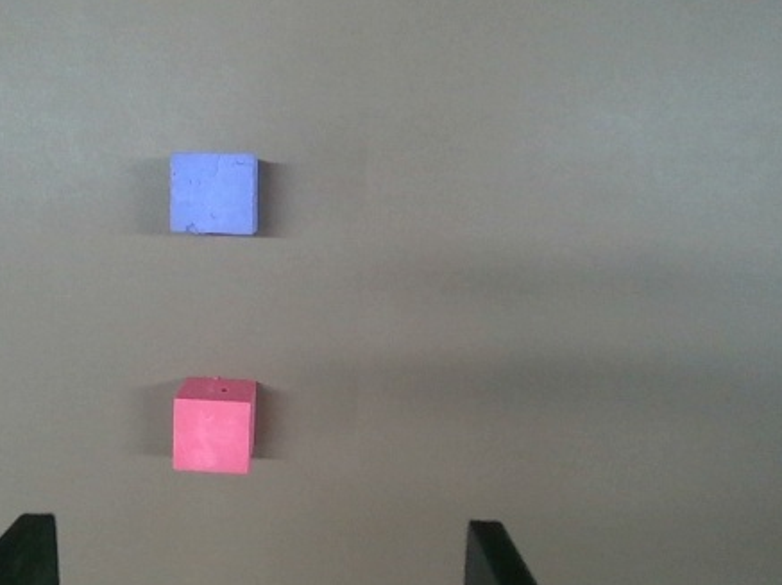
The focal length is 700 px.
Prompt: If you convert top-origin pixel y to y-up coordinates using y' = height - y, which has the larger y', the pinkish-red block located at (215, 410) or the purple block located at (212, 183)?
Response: The purple block.

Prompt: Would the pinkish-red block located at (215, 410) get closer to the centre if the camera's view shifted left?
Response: Yes.

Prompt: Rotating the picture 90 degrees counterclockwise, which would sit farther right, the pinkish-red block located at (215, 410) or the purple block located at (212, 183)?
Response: The pinkish-red block.

